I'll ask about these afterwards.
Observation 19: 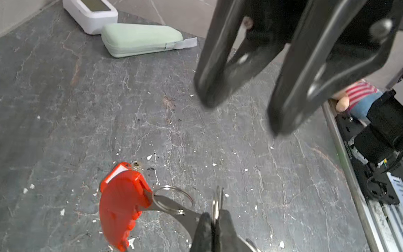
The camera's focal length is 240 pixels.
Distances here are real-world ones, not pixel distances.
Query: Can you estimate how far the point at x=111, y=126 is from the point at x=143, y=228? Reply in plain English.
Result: About 15.9 cm apart.
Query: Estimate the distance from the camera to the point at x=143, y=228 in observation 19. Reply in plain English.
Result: Maybe 32.0 cm.
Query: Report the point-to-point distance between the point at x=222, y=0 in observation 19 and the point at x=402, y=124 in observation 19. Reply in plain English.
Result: It's about 45.2 cm.
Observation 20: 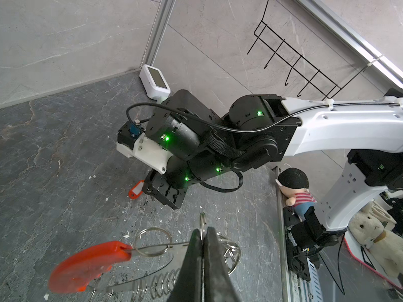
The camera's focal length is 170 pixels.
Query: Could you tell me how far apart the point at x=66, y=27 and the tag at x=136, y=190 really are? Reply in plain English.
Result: roughly 36.4 cm
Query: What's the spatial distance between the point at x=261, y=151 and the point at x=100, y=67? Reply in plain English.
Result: 55.4 cm
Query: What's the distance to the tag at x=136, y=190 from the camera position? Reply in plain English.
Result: It's about 34.3 cm away.
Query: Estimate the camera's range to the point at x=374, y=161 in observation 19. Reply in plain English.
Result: Approximately 45.6 cm.
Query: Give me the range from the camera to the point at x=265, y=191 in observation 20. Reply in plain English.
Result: Depth: 62.0 cm.
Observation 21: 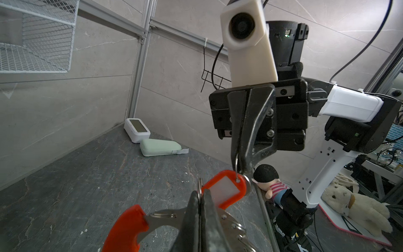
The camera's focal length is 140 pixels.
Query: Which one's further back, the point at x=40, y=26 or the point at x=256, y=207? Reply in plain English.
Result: I think the point at x=256, y=207.
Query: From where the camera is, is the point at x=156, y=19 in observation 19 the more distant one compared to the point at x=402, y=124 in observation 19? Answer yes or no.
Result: Yes
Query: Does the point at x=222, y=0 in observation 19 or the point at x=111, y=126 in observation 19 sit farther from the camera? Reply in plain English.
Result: The point at x=111, y=126 in observation 19, by depth.
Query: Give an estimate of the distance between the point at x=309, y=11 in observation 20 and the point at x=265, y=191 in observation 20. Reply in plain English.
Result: Straight line: 54.8 cm.
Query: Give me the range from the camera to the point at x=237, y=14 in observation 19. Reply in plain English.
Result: 7.9 cm.
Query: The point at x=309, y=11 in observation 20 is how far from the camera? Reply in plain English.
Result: 47.6 cm from the camera.
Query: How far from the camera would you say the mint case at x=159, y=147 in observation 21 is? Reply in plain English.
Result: It's 59.3 cm away.
